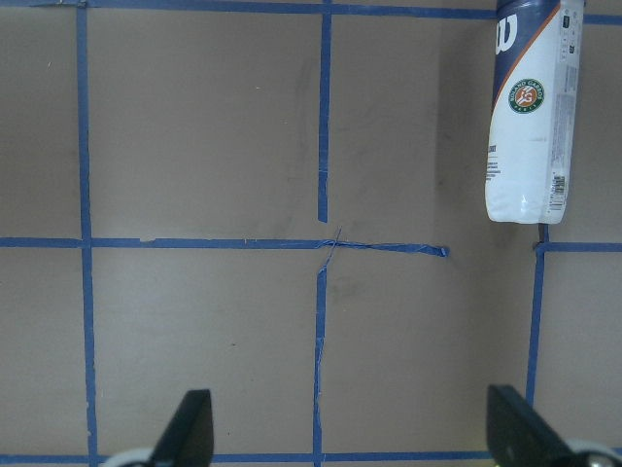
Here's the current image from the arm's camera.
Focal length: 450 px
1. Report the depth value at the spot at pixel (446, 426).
50.5 centimeters
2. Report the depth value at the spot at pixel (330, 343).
48.9 centimeters
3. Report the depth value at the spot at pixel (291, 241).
47.6 centimeters
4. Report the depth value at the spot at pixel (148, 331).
47.8 centimeters
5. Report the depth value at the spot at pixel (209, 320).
48.0 centimeters
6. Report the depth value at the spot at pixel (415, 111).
46.9 centimeters
